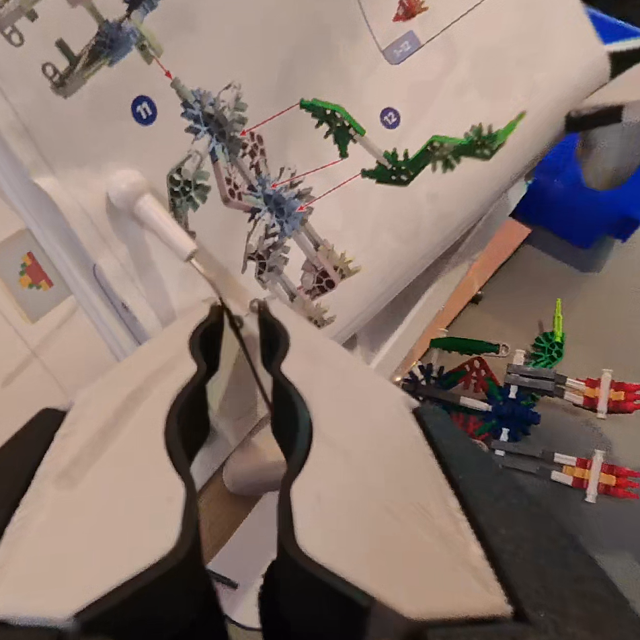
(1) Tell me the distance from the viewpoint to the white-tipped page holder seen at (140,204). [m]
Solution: approx. 0.136 metres
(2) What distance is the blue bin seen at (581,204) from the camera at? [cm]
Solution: approx. 51.4 centimetres
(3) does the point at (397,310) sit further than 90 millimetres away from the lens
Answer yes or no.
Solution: yes
